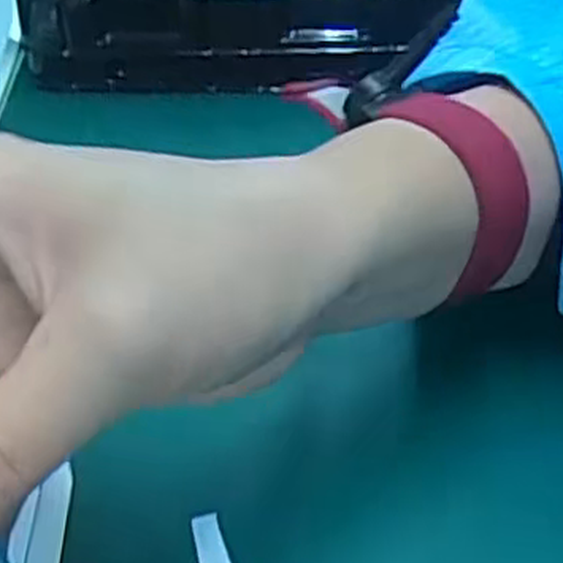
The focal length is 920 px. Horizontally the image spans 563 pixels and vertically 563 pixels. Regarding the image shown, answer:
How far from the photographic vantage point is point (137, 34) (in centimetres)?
37.5

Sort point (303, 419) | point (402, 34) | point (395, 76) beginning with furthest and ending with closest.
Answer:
1. point (402, 34)
2. point (303, 419)
3. point (395, 76)

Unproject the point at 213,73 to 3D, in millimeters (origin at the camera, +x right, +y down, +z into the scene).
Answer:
(-29, -88, 387)

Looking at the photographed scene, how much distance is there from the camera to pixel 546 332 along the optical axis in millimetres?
287

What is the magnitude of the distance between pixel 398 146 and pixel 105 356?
9.6cm

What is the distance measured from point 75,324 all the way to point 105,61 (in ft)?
0.802

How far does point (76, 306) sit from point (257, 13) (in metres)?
0.234

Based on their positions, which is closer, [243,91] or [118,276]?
[118,276]

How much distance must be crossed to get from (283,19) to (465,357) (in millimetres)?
167

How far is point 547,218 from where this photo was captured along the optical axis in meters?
0.241

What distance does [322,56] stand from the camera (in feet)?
1.247

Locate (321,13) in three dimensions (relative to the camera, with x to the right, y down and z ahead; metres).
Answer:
(0.016, -0.111, 0.372)

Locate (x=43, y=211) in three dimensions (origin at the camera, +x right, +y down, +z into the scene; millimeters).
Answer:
(-45, -13, 174)

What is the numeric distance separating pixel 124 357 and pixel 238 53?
243 mm

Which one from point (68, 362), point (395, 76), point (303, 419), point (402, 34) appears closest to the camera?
point (68, 362)

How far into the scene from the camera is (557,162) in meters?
0.235

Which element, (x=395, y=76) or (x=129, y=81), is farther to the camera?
(x=129, y=81)

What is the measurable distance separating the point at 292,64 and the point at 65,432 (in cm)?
25.5

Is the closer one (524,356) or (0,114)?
(524,356)

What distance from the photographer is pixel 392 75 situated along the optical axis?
0.783ft

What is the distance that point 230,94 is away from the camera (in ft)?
1.295

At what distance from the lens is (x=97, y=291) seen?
165mm

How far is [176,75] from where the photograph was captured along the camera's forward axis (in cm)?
38.8
